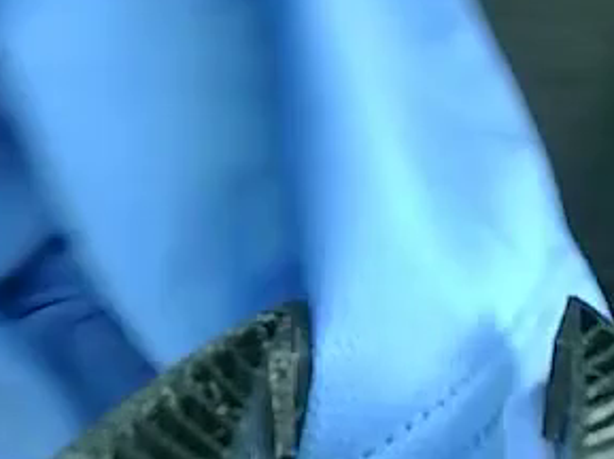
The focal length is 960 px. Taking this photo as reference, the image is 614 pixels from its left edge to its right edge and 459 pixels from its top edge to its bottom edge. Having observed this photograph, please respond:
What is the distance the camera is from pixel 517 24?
10.51 inches

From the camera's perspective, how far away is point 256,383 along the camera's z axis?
0.389 ft

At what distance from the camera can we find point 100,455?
102 millimetres

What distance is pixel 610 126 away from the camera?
0.888 ft

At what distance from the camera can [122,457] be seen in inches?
4.03

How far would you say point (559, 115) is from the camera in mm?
269

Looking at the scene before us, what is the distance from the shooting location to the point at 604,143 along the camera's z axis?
271 millimetres

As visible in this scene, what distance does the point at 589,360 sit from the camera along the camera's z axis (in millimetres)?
117

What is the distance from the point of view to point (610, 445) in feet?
0.335
